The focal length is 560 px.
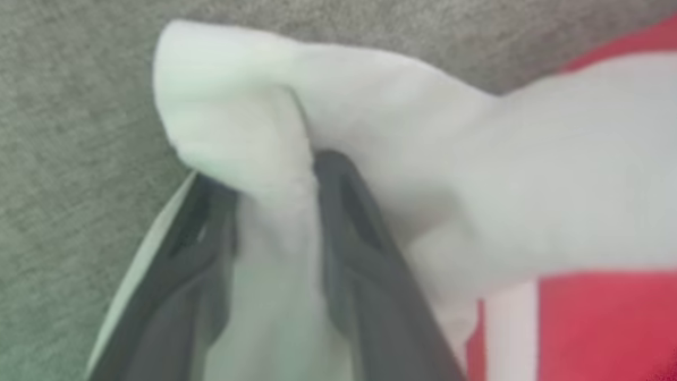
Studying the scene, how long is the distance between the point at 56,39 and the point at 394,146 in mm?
54

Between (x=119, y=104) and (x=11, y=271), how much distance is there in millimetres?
29

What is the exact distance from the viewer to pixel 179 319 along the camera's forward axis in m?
0.070

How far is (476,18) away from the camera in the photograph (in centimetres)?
8.6

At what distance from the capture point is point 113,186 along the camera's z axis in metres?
0.080

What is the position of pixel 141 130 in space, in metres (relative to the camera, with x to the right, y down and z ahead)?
(-0.029, -0.009, 0.078)

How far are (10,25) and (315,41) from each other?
42 mm

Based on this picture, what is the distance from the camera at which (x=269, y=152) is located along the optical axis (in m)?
0.087

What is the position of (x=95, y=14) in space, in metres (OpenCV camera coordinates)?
(-0.034, -0.024, 0.073)

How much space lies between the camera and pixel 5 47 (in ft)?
0.234

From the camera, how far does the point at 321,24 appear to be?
0.081 meters

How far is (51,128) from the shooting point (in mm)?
75

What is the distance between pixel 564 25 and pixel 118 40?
0.228ft

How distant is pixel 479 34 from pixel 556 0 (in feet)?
0.047

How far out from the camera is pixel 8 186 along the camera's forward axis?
0.076 metres

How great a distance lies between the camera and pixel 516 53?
8.9cm

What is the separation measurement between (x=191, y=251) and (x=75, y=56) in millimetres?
32

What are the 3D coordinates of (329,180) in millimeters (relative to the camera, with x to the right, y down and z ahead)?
(-2, -2, 89)
